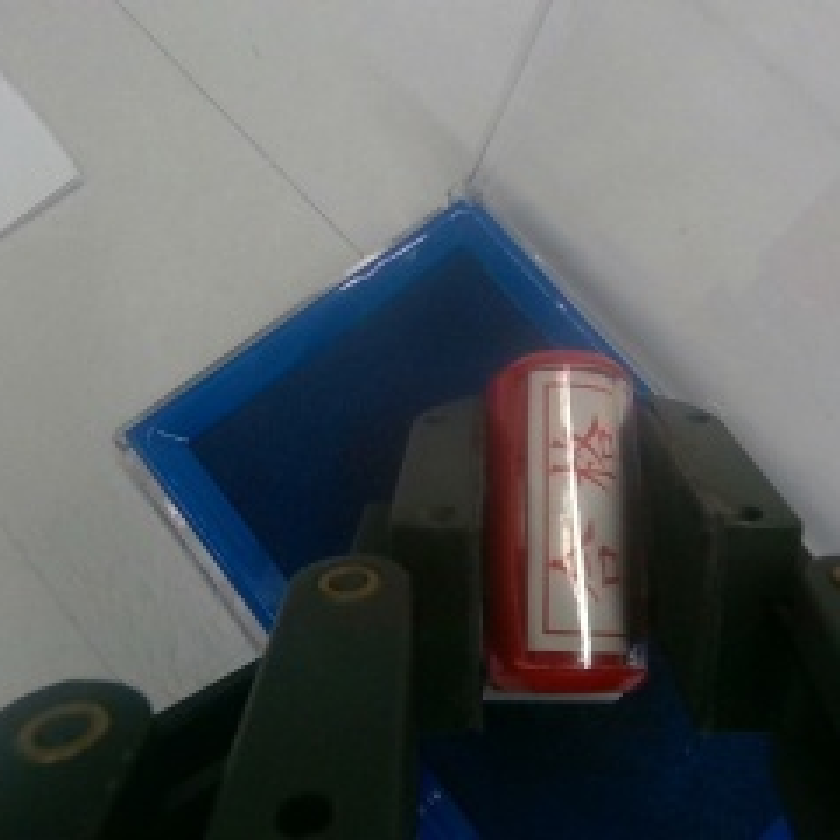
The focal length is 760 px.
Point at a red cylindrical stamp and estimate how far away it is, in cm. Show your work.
Position in the image: (561, 568)
Edge pixels: (565, 351), (565, 691)
Size in the image = 691 - 351 = 340 px
Real size ≈ 4.0 cm
Distance = focal length × real size / size in the image = 760 × 4.0 / 340 = 8.9 cm
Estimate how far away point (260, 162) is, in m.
0.177
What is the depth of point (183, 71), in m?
0.183
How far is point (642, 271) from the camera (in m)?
0.173
